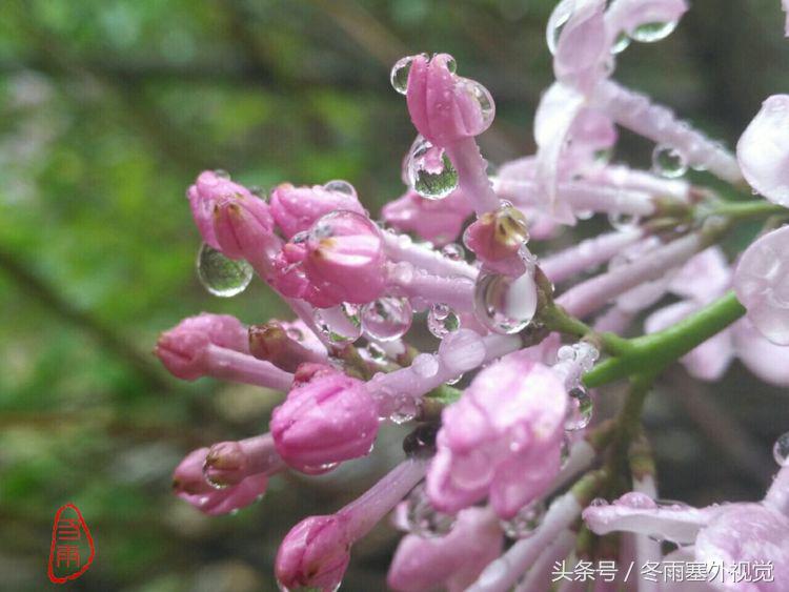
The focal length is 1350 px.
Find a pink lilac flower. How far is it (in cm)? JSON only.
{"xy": [501, 437], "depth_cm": 6.4}
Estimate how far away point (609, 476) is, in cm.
8.4
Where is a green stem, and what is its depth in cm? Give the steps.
Pixel: (668, 343)
Endpoints: (586, 385), (742, 305)
Span in pixels = √((742 - 586)² + (385 - 305)²) = 175 px
True span ≈ 1.1 cm
Depth = focal length · true span / span in pixels = 1350 · 1.1 / 175 = 8.5 cm
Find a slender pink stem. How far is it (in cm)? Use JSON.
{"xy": [628, 277], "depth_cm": 8.7}
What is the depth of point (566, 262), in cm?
9.0
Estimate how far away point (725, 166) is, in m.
0.093
